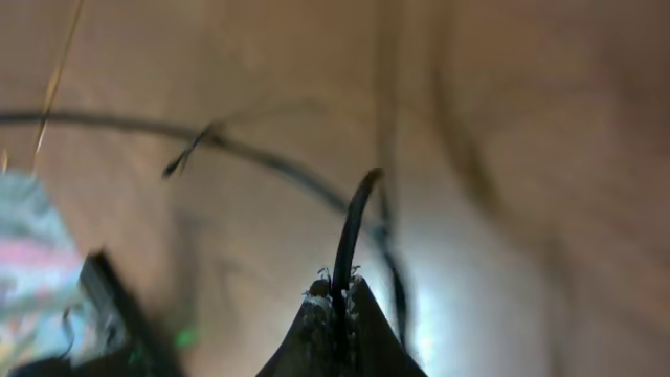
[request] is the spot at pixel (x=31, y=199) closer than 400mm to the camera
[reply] No.
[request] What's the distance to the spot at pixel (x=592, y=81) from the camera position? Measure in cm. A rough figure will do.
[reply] ~22cm.
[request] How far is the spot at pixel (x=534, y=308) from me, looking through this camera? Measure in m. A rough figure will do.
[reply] ~0.23m.
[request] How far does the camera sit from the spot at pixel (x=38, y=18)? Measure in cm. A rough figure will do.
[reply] ~62cm.
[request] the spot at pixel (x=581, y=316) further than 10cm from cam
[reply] Yes.
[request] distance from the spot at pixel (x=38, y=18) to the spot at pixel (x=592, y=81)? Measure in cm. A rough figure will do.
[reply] ~85cm.
